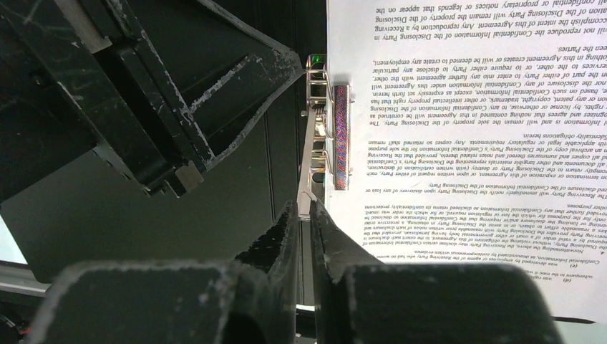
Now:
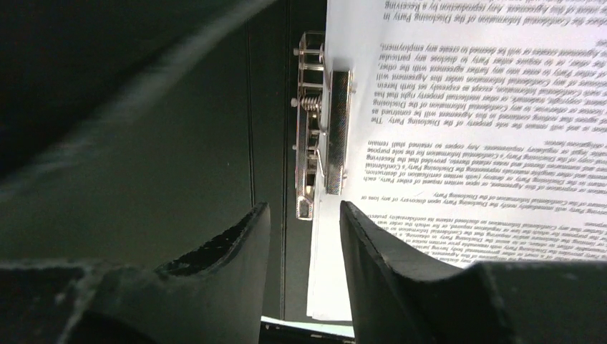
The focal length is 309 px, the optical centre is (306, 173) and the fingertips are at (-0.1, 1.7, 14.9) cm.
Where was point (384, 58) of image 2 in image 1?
[377, 71]
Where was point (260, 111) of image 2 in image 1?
[275, 121]
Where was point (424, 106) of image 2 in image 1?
[414, 109]
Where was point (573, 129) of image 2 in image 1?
[547, 122]
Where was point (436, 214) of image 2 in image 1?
[432, 202]
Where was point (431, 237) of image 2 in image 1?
[430, 224]
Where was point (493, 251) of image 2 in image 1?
[487, 234]
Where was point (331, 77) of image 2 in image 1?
[333, 90]
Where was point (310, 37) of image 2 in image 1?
[314, 59]
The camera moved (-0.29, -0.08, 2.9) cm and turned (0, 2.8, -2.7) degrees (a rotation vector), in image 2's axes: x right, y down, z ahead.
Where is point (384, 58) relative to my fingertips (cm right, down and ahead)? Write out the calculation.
Match in image 1: (377, 71)
Lens distortion: small
With the camera's turn undone = (377, 71) rotated by (0, -2.8, 2.7) degrees = (366, 75)
Parallax in x = 366 - 384 = -18 px
Pixels from centre = 366 - 306 = 60 px
Depth = (focal length * move right - pixels from centre * move ahead) / parallax = (309 * (-0.29) - 60 * 2.9) / (-18) = (-89.61 - 174) / (-18) = -263.61 / (-18) = 14.6 cm
Right of the camera = (x - centre x) * depth / focal length = (384 - 306) * 14.6 / 309 = 3.7 cm
Down from the camera = (y - centre y) * depth / focal length = (58 - 173) * 14.6 / 309 = -5.4 cm
From the fingertips = (right, down, depth) - fingertips = (3.7, -5.4, 14.6) - (-0.1, 1.7, 14.9) = (3.8, -7.1, -0.3) cm
Between the fingers? no
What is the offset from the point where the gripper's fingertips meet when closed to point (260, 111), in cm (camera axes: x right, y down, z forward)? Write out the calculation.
Match in image 1: (275, 121)
Lens distortion: small
With the camera's turn undone = (275, 121) rotated by (0, -2.8, 2.7) degrees = (262, 119)
Parallax in y = 119 - 111 = 8 px, too small to triangulate
Depth: about 16.7 cm
Right of the camera = (x - centre x) * depth / focal length = (260 - 306) * 16.7 / 309 = -2.5 cm
Down from the camera = (y - centre y) * depth / focal length = (111 - 173) * 16.7 / 309 = -3.4 cm
From the fingertips = (right, down, depth) - fingertips = (-2.5, -3.4, 16.7) - (-0.1, 1.7, 14.9) = (-2.4, -5.1, 1.8) cm
Between the fingers? no
